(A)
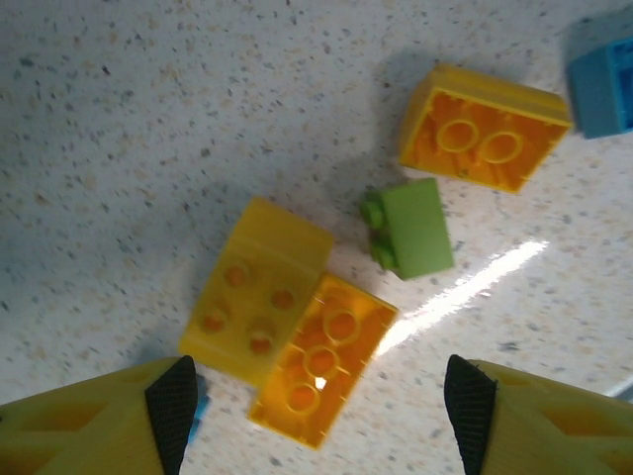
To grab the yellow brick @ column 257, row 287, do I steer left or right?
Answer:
left
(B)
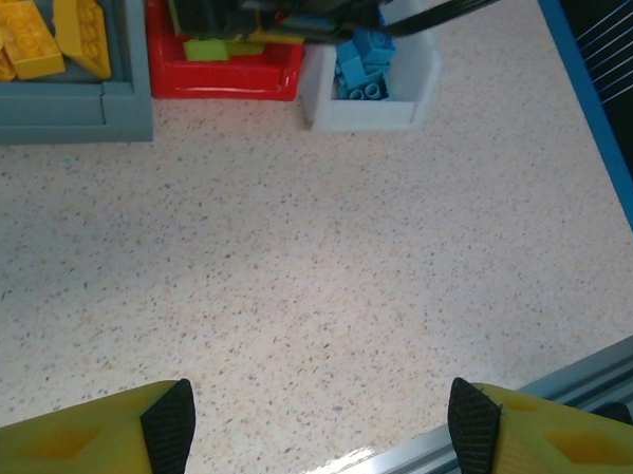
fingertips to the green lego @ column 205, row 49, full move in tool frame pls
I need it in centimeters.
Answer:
left by 9.8; up by 7.0; forward by 30.3
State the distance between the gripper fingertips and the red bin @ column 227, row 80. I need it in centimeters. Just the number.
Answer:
30.5
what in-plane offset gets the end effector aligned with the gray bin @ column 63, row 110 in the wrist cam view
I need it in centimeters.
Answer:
left by 16.9; up by 3.5
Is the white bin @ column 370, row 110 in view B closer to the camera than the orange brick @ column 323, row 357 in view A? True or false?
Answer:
false
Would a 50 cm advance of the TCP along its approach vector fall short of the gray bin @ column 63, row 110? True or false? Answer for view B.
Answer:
false
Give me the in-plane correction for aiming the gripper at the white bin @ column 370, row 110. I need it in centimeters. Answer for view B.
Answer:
right by 4.2; up by 1.7
